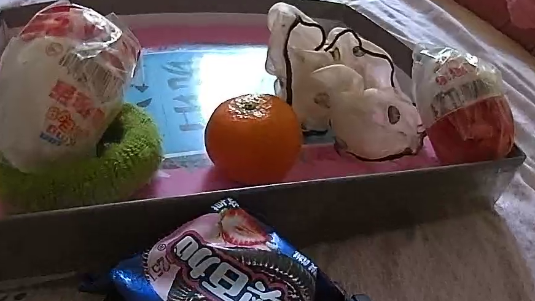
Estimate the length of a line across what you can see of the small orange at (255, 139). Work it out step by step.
Actual span ≈ 4.0 cm
Edge pixels: (204, 139), (302, 139)
Span in pixels = 302 - 204 = 98 px
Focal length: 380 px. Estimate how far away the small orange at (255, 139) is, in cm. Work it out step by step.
Distance from the camera = focal length · actual span / span in pixels = 380 · 4.0 / 98 = 15.5 cm
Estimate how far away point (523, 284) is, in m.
0.15
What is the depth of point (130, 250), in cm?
11.9
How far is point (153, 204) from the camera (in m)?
0.11
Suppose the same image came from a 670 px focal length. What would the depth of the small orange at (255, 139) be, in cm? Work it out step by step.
Distance from the camera = focal length · actual span / span in pixels = 670 · 4.0 / 98 = 27.3 cm
